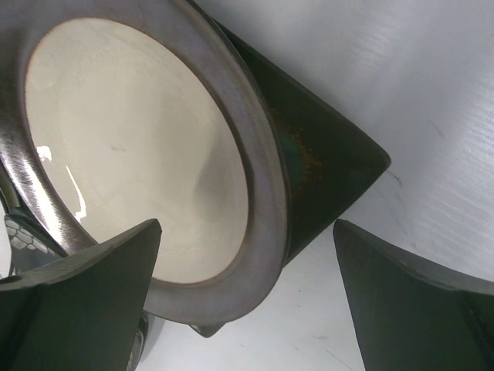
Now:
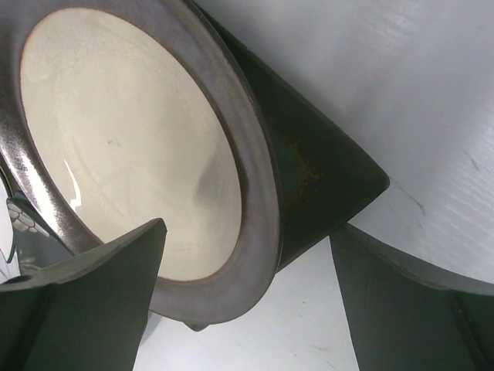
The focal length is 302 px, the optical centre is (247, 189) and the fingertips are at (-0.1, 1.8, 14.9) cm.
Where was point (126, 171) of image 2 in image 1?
[130, 177]
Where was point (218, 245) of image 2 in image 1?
[224, 242]
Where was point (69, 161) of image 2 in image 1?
[74, 173]
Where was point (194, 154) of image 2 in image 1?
[196, 151]
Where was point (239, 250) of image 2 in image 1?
[247, 243]
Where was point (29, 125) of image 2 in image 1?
[34, 139]
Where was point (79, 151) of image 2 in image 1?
[82, 162]
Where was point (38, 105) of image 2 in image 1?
[43, 118]
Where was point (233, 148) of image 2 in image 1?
[234, 138]
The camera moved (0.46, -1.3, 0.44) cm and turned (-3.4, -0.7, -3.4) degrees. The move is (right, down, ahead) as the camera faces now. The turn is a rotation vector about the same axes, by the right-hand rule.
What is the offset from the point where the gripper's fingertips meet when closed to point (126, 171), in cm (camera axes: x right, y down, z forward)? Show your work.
Same point in image 1: (130, 177)
Lens distortion: small
Corrected for the turn = (130, 177) rotated by (3.4, 0.7, 3.4) degrees = (135, 152)
Parallax in y = 152 − 171 = -19 px
Pixels from centre = 152 − 189 = -37 px
Depth = (focal length × move down − pixels from centre × move ahead) ÷ parallax = (302 × (-1.3) − (-37) × 0.44) ÷ (-19) = (-392.6 − (-16.28)) ÷ (-19) = -376.32 ÷ (-19) = 19.8 cm
Right of the camera = (x − centre x) × depth ÷ focal length = (126 − 247) × 19.8 ÷ 302 = -7.9 cm
Down from the camera = (y − centre y) × depth ÷ focal length = (171 − 189) × 19.8 ÷ 302 = -1.2 cm
From the fingertips = (right, down, depth) − fingertips = (-7.9, -1.2, 19.8) − (-0.1, 1.8, 14.9) = (-7.8, -3.0, 4.9) cm
Between the fingers? no
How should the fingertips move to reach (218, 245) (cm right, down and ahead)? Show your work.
Same point in image 1: (224, 242)
Lens distortion: small
Corrected for the turn = (224, 242) rotated by (3.4, 0.7, 3.4) degrees = (225, 222)
Parallax in y = 222 − 245 = -23 px
Pixels from centre = 222 − 189 = 33 px
Depth = (focal length × move down − pixels from centre × move ahead) ÷ parallax = (302 × (-1.3) − 33 × 0.44) ÷ (-23) = (-392.6 − 14.52) ÷ (-23) = -407.12 ÷ (-23) = 17.7 cm
Right of the camera = (x − centre x) × depth ÷ focal length = (218 − 247) × 17.7 ÷ 302 = -1.7 cm
Down from the camera = (y − centre y) × depth ÷ focal length = (245 − 189) × 17.7 ÷ 302 = 3.3 cm
From the fingertips = (right, down, depth) − fingertips = (-1.7, 3.3, 17.7) − (-0.1, 1.8, 14.9) = (-1.6, 1.5, 2.8) cm
Between the fingers? no
